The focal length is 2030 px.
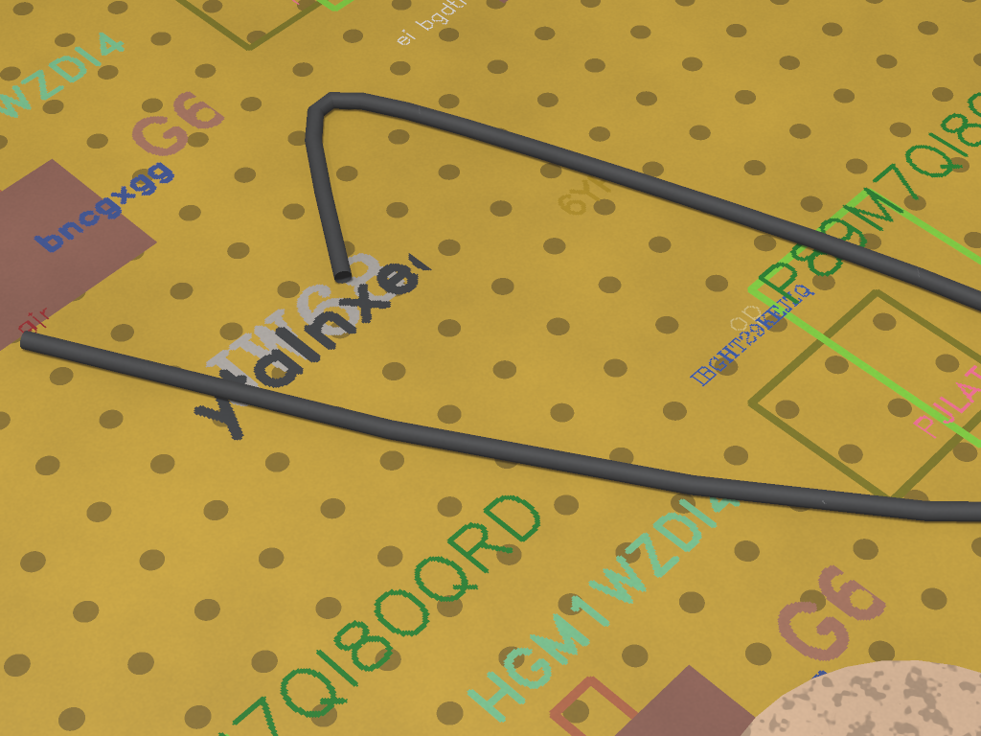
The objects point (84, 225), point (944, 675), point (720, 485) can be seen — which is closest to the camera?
point (944, 675)

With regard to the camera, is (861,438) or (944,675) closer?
(944,675)

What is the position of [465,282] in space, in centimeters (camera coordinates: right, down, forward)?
(-0.6, -2.1, 48.5)

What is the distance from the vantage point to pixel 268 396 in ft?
1.504

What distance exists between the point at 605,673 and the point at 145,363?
13.0cm

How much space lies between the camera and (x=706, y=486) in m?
0.442

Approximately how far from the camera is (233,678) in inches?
16.44

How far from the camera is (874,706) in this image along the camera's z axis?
408 millimetres

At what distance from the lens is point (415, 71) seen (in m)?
0.532

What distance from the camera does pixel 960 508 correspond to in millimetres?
438

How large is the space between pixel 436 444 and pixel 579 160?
0.307ft

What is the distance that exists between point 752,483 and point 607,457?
1.30 inches

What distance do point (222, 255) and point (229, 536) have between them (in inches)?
3.25

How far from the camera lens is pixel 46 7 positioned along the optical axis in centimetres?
54.9

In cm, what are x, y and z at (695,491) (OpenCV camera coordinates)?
(4.5, 2.7, 44.3)

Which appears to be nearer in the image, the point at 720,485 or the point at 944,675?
the point at 944,675

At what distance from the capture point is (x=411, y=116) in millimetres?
517

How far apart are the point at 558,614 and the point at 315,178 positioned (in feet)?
0.449

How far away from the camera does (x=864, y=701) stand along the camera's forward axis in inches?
16.09

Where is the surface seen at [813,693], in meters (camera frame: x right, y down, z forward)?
(0.065, 0.066, 0.410)

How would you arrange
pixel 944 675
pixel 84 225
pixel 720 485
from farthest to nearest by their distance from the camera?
pixel 84 225
pixel 720 485
pixel 944 675

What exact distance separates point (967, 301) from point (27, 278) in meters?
0.224

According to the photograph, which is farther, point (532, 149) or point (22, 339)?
point (532, 149)
